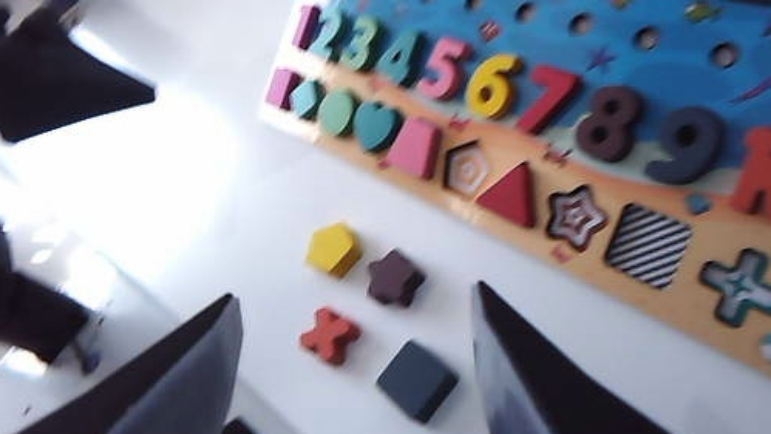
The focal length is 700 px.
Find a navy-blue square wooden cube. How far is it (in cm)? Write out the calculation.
Pixel: (416, 379)
Edges: (392, 362), (441, 401)
Size in pixels = sqrt((441 - 392)^2 + (401 - 362)^2) = 63 px
Physical size ≈ 3.2 cm
Distance = focal length * physical size / size in pixels = 700 * 3.2 / 63 = 35.6 cm
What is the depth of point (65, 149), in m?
0.583
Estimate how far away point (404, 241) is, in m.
0.394
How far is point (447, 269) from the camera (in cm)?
37.1
